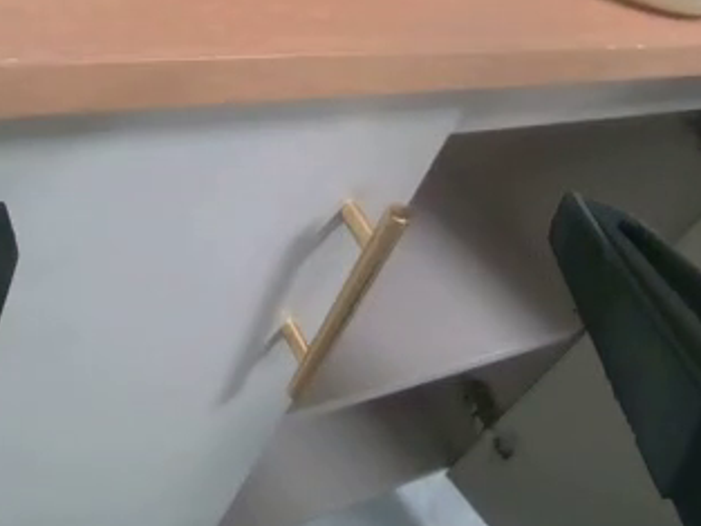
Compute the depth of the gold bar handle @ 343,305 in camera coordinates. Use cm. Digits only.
37.2
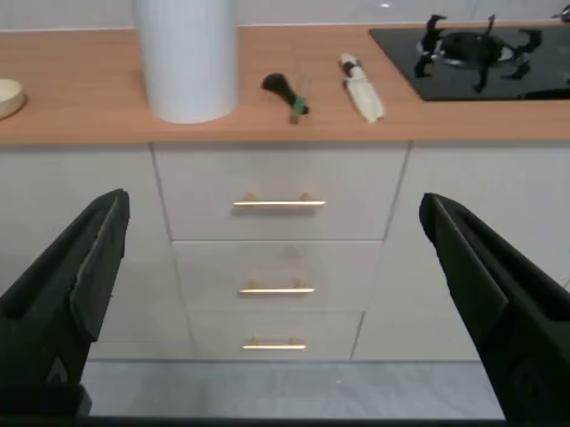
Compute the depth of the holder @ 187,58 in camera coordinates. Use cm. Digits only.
48.8
